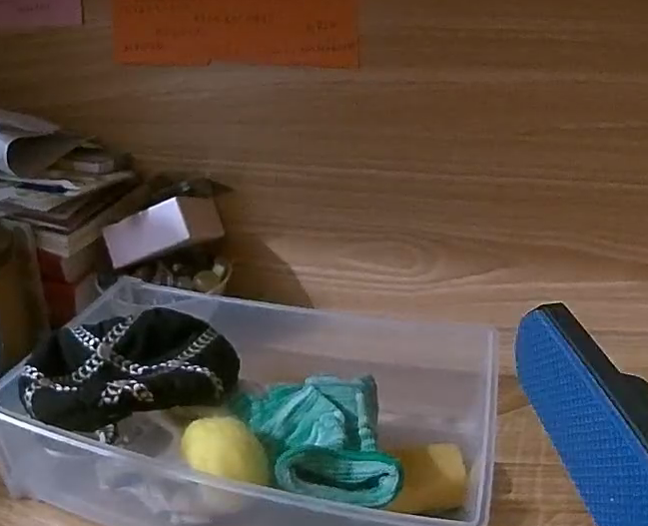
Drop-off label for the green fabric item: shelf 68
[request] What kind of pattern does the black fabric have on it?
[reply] Silvery chain-like lines
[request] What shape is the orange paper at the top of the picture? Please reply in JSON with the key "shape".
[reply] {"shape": "rectangular"}
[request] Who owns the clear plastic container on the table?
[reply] Can't tell from the photo.
[request] I want to know how far the spot at pixel (x=374, y=342) is from the camera. Give it in m.
[reply] 0.386
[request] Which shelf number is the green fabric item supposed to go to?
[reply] It should go to shelf 68.
[request] Let me know whether the teal cloth seen at (x=332, y=432) is farther from the camera than 0.4 m.
[reply] nope
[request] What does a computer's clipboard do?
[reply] It temporarily holds something you've copied or cut so you can paste it elsewhere.
